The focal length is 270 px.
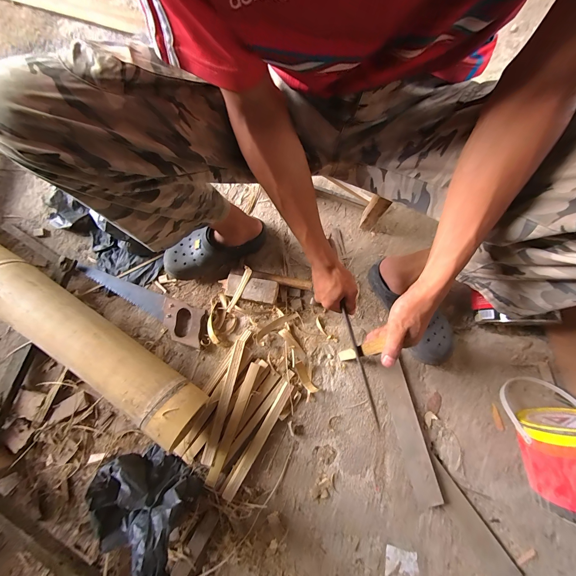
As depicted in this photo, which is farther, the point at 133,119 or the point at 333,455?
the point at 333,455

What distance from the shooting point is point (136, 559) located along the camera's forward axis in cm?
41.8

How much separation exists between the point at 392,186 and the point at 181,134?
31.1 centimetres

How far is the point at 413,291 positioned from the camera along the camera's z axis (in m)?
0.387

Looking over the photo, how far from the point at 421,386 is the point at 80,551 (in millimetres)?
846

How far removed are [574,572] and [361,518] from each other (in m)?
0.446

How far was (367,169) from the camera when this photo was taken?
0.419 m

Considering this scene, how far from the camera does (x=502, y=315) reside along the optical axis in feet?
1.952

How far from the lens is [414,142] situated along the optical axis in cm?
37.4

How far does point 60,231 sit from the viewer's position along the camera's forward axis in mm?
764

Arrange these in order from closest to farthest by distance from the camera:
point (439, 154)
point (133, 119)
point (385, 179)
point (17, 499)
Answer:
1. point (133, 119)
2. point (439, 154)
3. point (385, 179)
4. point (17, 499)

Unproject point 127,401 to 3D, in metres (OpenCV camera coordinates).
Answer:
(-0.304, 0.215, 0.510)

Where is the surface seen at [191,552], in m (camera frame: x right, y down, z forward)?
(-0.203, 0.557, 0.569)

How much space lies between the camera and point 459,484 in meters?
0.600

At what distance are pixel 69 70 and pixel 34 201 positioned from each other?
2.314ft

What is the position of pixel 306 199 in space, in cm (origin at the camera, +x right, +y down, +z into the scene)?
(2.9, -13.6, 41.3)

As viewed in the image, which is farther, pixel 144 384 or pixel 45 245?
pixel 45 245

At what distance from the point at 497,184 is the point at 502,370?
52.0 centimetres

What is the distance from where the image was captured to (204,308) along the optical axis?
2.317 feet

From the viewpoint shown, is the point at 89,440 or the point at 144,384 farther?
the point at 89,440

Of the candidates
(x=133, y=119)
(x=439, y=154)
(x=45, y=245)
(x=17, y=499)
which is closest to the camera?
(x=133, y=119)

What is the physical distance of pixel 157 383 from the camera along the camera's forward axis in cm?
52.6

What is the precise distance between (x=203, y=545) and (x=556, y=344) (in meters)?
0.898
